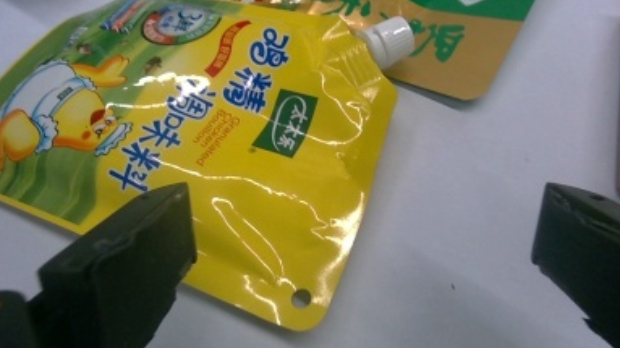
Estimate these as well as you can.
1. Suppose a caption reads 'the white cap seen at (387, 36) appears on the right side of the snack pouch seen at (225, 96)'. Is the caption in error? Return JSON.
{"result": "no"}
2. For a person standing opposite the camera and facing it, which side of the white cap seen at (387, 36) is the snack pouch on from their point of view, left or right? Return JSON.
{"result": "right"}
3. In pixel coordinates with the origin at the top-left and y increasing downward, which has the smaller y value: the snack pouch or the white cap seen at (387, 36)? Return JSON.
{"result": "the white cap"}
